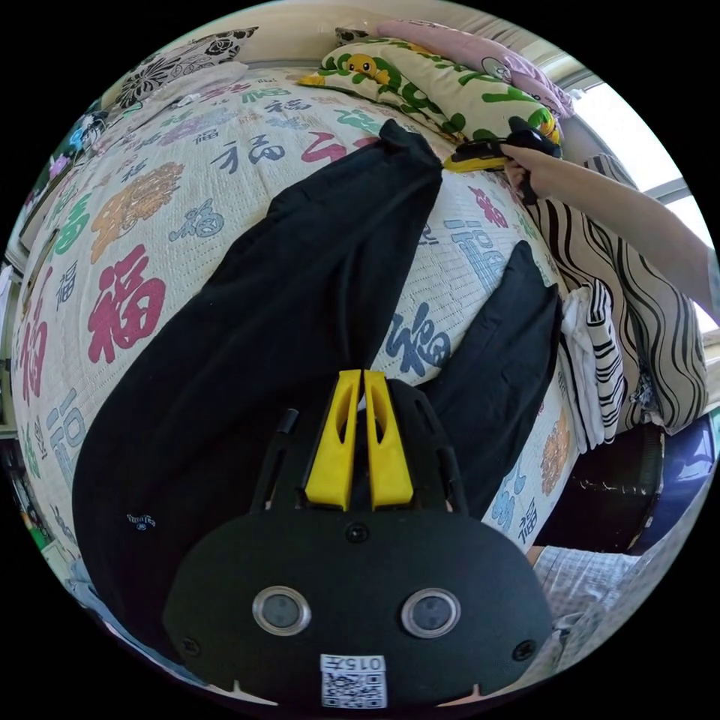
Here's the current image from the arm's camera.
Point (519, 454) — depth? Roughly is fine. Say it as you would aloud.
two hundred sixty-nine millimetres
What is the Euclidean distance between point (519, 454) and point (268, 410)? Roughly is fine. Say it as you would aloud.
three hundred sixty-eight millimetres
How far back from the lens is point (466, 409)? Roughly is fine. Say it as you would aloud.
two hundred thirty-nine millimetres
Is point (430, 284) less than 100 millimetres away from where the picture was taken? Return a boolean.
false
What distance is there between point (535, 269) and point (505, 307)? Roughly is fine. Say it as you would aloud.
two hundred eighty millimetres
